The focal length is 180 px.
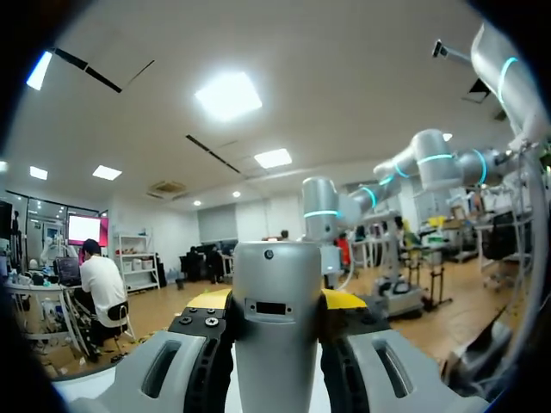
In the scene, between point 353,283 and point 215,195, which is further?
point 215,195

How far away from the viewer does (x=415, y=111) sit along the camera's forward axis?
188.1cm

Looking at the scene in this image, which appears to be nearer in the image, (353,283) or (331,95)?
(331,95)

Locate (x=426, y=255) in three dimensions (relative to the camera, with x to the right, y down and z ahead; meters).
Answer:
(3.078, 0.885, 2.850)

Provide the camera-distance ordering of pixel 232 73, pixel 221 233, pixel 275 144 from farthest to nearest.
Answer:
pixel 221 233 > pixel 275 144 > pixel 232 73

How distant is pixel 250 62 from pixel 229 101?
21.01 inches

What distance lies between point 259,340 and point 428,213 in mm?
5193

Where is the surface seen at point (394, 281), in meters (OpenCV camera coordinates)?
(1.396, 0.839, 1.793)

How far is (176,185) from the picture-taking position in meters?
3.827

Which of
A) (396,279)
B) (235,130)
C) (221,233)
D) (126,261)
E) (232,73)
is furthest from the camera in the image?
(221,233)

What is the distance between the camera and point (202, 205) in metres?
5.523

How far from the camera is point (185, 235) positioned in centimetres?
557.0

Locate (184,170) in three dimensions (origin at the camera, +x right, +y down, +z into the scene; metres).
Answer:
(-1.908, -0.847, 3.232)

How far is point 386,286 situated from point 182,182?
173.56 inches

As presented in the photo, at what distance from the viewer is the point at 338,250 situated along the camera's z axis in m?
0.512

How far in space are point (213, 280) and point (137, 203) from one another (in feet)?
10.368

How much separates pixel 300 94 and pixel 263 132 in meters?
0.906

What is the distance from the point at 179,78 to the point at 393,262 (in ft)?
10.143

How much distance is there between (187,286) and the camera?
416.2cm

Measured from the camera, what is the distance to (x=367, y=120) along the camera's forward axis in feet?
7.548

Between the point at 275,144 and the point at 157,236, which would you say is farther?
the point at 157,236

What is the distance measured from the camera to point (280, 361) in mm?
68

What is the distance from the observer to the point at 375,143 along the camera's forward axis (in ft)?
9.888
